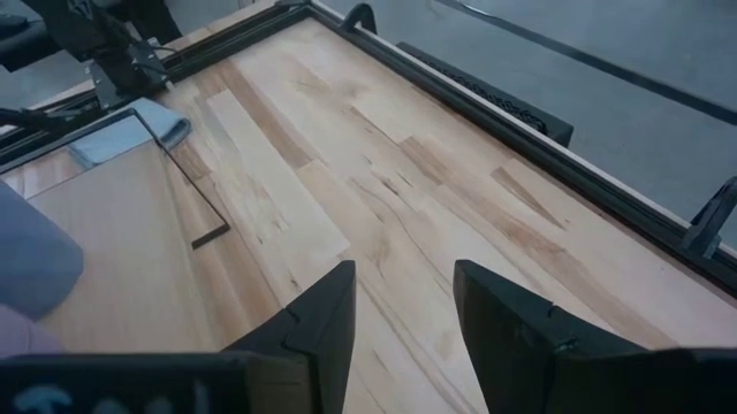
Operator: I'd like the distance from the camera to the spot at (700, 25). Give it in cm. Return JSON.
Robot: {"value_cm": 192.1}
Operator: I'd like the distance from the camera to the spot at (572, 269). Give it in cm. Return JSON.
Robot: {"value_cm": 35.4}
Operator: Can you tell how far the spot at (648, 56) is from the camera (cm)? Return JSON.
Robot: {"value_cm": 185.6}
Operator: Find the depth of the spot at (266, 48). Give it in cm. Return JSON.
Robot: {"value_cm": 71.5}
Operator: Tell me how far into the scene the spot at (169, 190) sits, measured from the camera. Give it in cm. Return JSON.
Robot: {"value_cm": 29.6}
